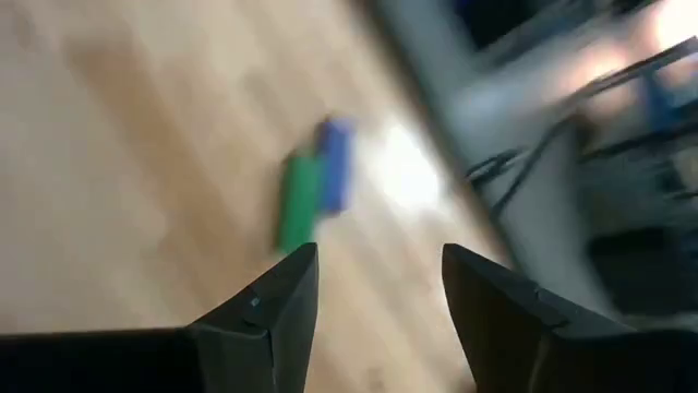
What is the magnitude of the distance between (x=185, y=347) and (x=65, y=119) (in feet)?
0.703

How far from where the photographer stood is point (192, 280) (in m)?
0.205

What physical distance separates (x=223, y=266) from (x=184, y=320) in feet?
0.120

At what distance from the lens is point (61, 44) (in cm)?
19.8

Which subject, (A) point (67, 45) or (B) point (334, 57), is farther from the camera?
(B) point (334, 57)

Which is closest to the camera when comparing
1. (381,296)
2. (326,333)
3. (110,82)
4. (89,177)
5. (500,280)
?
(500,280)

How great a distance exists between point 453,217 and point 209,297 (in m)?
0.275

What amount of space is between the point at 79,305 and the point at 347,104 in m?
0.257

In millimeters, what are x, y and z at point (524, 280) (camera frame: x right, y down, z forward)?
(38, 19, 80)

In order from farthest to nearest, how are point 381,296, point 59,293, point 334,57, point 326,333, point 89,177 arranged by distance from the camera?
point 334,57 → point 381,296 → point 326,333 → point 89,177 → point 59,293

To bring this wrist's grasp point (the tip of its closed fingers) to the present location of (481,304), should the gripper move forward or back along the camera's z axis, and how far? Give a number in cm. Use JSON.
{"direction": "back", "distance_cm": 2.7}

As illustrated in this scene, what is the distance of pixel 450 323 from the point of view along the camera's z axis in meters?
0.340

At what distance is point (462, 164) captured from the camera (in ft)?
1.468

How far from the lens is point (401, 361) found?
0.287m

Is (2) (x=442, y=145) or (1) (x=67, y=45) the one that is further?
(2) (x=442, y=145)

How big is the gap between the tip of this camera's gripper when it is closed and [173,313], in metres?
0.147

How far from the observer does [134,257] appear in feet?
0.621

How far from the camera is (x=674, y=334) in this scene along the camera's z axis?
4.0 centimetres

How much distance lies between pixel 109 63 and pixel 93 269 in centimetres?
12.3

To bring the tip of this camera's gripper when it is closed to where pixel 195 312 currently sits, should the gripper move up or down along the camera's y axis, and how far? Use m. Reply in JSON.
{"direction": "down", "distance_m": 0.048}

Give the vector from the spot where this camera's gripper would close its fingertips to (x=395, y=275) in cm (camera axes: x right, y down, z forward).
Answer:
(2.4, 5.1, 20.4)

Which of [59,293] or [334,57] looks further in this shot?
[334,57]

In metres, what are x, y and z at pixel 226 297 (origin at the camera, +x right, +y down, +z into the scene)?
(-0.079, 0.061, 0.214)

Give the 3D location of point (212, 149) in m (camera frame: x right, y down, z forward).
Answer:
(-0.097, -0.032, 0.238)

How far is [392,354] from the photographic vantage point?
0.282 metres

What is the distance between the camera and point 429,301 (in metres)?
0.329

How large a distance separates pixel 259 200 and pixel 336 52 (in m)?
0.190
